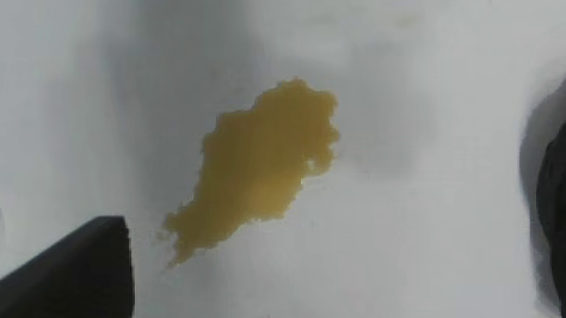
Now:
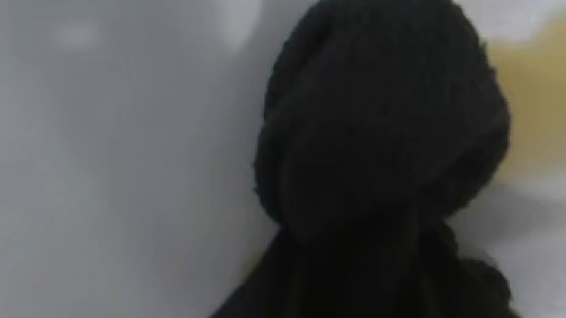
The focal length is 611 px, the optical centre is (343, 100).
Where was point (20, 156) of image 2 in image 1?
[55, 191]
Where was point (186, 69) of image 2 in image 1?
[118, 141]
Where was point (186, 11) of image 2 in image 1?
[115, 115]
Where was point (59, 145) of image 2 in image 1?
[70, 183]
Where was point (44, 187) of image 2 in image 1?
[66, 203]
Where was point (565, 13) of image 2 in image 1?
[266, 91]
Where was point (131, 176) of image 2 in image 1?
[101, 192]
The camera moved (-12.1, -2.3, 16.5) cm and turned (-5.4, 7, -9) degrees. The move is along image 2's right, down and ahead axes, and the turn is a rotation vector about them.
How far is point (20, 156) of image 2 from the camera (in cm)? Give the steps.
In image 1: (55, 191)
Lens distortion: small
With the camera's turn undone = (55, 191) rotated by (5.4, -7, 9) degrees = (-47, 82)
Shift in y = 82 - 156 = -74 px
Pixels from centre = 82 - 100 = -18 px
Depth = (focal length · move down - pixels from centre · move ahead) / shift = (611 · (-2.3) - (-18) · 16.5) / (-74) = (-1405.3 - (-297)) / (-74) = -1108.3 / (-74) = 15.0 cm
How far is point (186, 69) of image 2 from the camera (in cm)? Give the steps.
In image 1: (118, 141)
Lens distortion: small
With the camera's turn undone = (118, 141) rotated by (5.4, -7, 9) degrees = (29, 40)
Shift in x = 29 - 186 = -157 px
Pixels from centre = 29 - 343 = -314 px
Depth = (focal length · move right - pixels from centre · move ahead) / shift = (611 · (-12.1) - (-314) · 16.5) / (-157) = (-7393.1 - (-5181)) / (-157) = -2212.1 / (-157) = 14.1 cm
